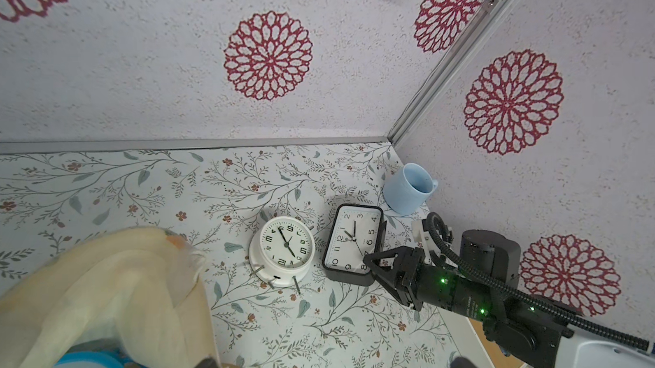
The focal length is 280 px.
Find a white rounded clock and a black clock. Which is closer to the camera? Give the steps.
White rounded clock: at (282, 242), depth ~ 47.0 cm
Black clock: at (356, 237), depth ~ 55.0 cm
Compare the depths: 47.0 < 55.0
Answer: white rounded clock
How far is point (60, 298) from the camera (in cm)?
19.7
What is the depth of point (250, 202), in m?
0.534
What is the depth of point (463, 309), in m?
0.385
